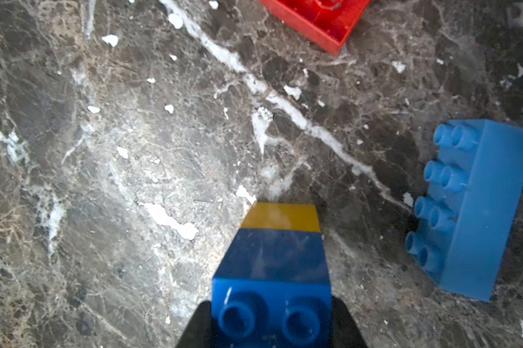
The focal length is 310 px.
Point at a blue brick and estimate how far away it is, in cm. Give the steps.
Pixel: (475, 176)
Opposite edges: (443, 288), (490, 120)
Size in pixels = √((490 - 443)² + (288 - 120)²) = 174 px
Actual size ≈ 6.3 cm
Distance = focal length × actual size / size in pixels = 310 × 6.3 / 174 = 11.2 cm
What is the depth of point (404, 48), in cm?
14.6
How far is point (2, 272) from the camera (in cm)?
17.5
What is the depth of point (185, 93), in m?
0.16
